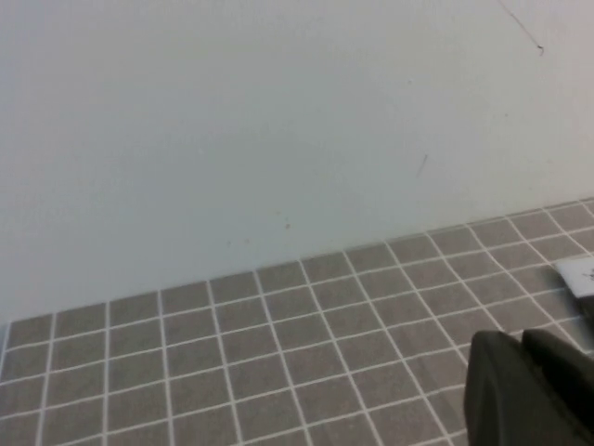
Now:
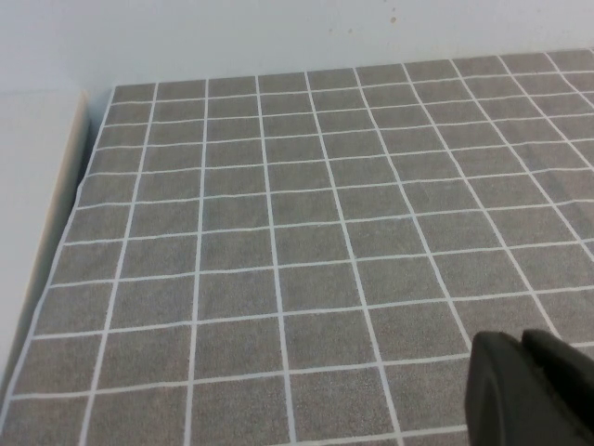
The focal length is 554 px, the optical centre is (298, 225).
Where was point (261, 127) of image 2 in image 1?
[167, 362]
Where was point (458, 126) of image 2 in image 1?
[360, 339]
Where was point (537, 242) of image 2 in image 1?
out of view
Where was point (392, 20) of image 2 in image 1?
[285, 227]
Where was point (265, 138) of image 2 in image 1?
[172, 378]
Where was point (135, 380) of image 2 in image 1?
out of view
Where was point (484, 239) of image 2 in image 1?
out of view
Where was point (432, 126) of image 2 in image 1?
[335, 342]
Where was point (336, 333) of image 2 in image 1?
out of view
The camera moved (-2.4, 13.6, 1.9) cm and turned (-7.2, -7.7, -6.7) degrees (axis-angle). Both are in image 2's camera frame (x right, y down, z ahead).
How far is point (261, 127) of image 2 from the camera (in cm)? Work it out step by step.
Match in image 1: (167, 362)
Lens distortion: small
Without the rotation = (167, 362) rotated by (7.2, 7.7, 6.7) degrees = (235, 277)
Parallax in y = 277 - 127 = 150 px
Pixels from centre = 277 - 225 = 52 px
Depth = (focal length · move down - pixels from centre · move ahead) / parallax = (554 · 13.6 - 52 · 1.9) / 150 = (7534.4 - 98.8) / 150 = 7435.6 / 150 = 49.6 cm
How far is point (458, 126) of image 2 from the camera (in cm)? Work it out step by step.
Match in image 1: (360, 339)
Lens distortion: small
Without the rotation = (360, 339) rotated by (7.2, 7.7, 6.7) degrees = (425, 281)
Parallax in y = 281 - 126 = 155 px
Pixels from centre = 281 - 225 = 56 px
Depth = (focal length · move down - pixels from centre · move ahead) / parallax = (554 · 13.6 - 56 · 1.9) / 155 = (7534.4 - 106.4) / 155 = 7428 / 155 = 47.9 cm
